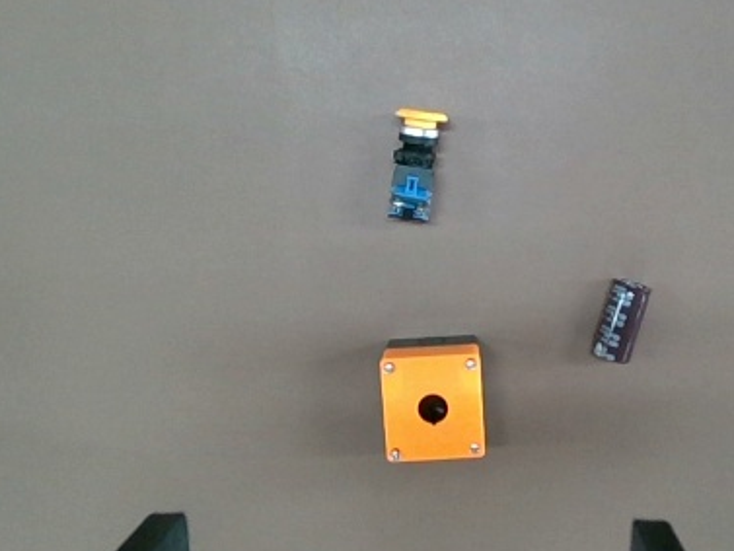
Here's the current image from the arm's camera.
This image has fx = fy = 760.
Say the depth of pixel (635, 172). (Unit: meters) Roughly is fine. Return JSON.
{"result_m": 0.56}

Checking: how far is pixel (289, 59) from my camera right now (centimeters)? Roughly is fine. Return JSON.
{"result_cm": 58}

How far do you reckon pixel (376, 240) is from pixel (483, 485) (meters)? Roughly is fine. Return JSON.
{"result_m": 0.22}

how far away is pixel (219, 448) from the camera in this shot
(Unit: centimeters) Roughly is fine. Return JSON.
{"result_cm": 64}

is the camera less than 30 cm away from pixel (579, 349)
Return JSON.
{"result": false}

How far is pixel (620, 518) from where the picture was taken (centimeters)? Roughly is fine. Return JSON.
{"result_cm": 61}

